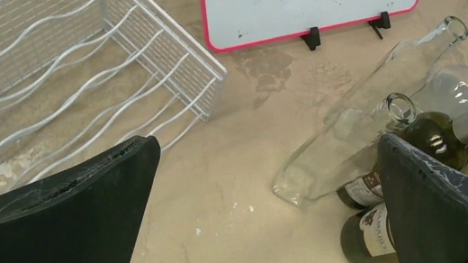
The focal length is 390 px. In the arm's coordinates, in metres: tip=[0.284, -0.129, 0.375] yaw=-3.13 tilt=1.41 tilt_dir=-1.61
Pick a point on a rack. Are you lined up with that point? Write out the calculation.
Rack: pixel (74, 36)
Going straight down, the gripper lands at: (172, 262)
Offset right in the picture: about -0.168 m
Offset up in the picture: about 0.252 m
Picture right, in the arm's axes = (cos(yaw), sin(yaw)) = (cos(-3.13), sin(-3.13)) = (-1.000, -0.012)
Picture up, in the arm's axes = (-sin(yaw), cos(yaw)) = (0.012, -1.000)
Move = offset right * picture right + offset up * picture up = -0.168 * (-1.000, -0.012) + 0.252 * (0.012, -1.000) = (0.171, -0.250) m
Target = tip + move = (0.284, -0.129) + (0.171, -0.250) = (0.455, -0.379) m
Distance to move = sqrt(0.171^2 + (-0.250)^2) = 0.303 m
Lined up (within 0.02 m)? 0.303 >= 0.02, so no
